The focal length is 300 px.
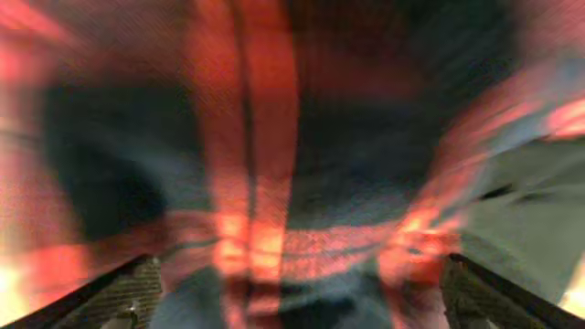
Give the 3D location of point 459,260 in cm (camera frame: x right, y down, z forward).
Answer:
(4.9, 2.8, 8.7)

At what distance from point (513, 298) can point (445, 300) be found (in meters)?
0.030

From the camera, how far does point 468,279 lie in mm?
81

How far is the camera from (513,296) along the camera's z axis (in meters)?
0.067

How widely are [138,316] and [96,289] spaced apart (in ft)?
0.068

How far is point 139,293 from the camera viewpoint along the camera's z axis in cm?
8.2

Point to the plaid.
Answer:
(273,137)

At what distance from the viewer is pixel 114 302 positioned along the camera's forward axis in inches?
2.80

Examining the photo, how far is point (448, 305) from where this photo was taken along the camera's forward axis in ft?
0.302

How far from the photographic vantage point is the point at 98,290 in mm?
67

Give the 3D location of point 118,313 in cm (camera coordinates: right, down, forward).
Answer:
(-4.4, 3.7, 7.4)

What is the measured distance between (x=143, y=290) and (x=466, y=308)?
3.62 inches

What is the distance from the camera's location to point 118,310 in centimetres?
7.3

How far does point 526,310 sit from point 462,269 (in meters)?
0.022

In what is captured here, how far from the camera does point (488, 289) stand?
73mm
